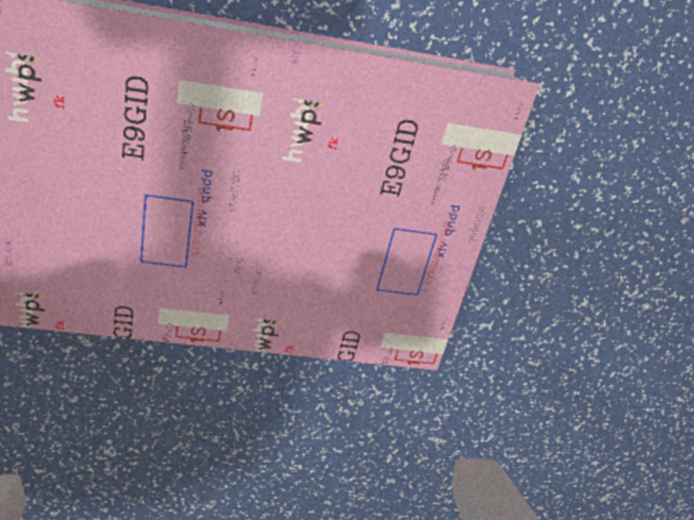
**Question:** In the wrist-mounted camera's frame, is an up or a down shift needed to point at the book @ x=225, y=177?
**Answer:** Up

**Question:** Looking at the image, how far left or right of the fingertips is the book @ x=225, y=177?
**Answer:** 12 millimeters left

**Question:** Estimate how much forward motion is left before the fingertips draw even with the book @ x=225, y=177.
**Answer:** About 107 millimeters

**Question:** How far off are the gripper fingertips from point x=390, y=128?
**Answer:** About 122 millimeters

